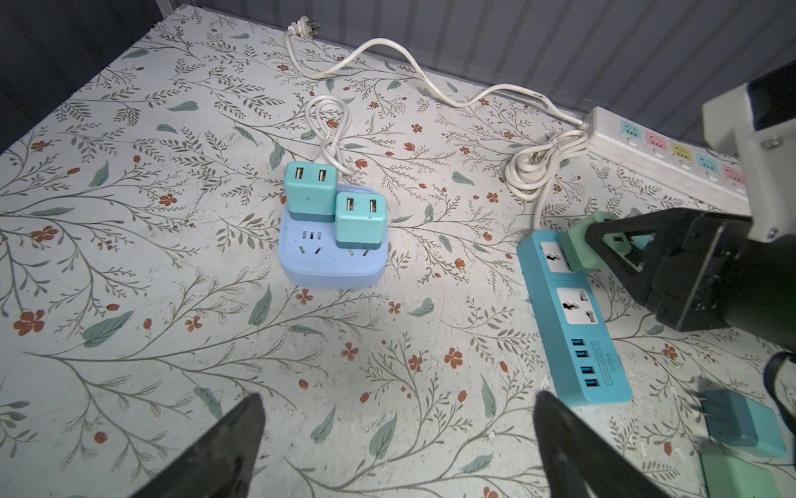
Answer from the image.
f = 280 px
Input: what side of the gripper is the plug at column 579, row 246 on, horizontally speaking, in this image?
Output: right
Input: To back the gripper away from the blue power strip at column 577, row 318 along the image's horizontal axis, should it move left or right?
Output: left
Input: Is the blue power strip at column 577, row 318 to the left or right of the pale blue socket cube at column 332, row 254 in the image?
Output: right
